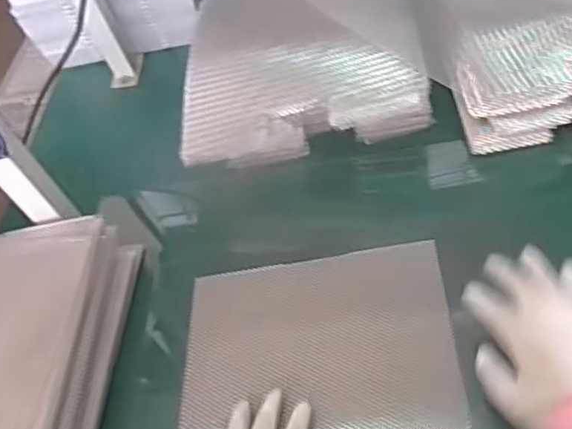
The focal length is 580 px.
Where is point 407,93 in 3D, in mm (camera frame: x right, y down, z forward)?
(135, -135, 617)

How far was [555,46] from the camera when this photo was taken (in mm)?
658

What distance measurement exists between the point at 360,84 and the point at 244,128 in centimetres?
14.2

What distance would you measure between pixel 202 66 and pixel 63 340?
1.099 feet

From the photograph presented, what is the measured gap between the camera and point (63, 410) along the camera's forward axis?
59.7 centimetres

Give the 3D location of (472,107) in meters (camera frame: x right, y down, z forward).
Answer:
(0.237, -0.135, 0.693)

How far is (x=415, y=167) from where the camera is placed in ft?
2.794

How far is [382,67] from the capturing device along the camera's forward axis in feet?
2.090

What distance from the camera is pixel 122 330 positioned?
69.1cm

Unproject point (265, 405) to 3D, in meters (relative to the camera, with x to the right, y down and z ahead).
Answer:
(-0.011, 0.174, 0.586)

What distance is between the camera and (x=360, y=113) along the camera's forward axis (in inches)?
25.05

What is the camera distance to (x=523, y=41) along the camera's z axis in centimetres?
67.4

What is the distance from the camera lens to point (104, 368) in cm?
65.5

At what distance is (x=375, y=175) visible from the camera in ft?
2.758
